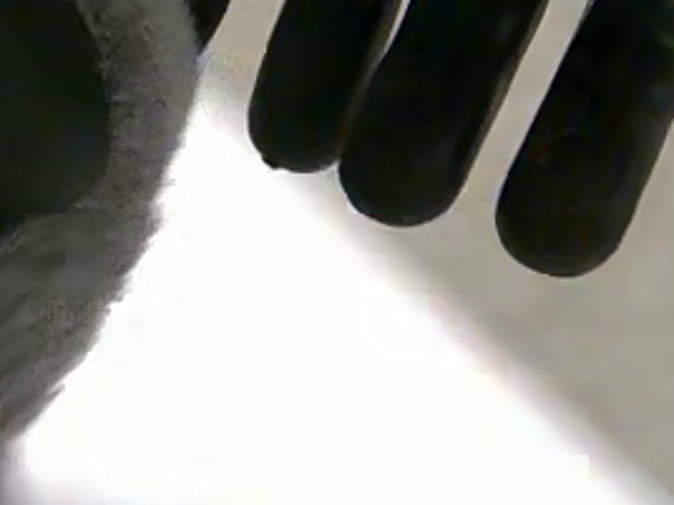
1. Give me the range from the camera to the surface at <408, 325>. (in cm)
50.7 centimetres.
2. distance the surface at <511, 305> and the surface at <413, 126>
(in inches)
That's roughly 17.1 inches.
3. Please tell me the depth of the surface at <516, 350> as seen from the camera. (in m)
It's roughly 0.547 metres from the lens.
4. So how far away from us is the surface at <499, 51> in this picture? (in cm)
Depth: 12.7 centimetres.
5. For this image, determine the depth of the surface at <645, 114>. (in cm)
About 11.6 centimetres.
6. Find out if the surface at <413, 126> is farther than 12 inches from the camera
No
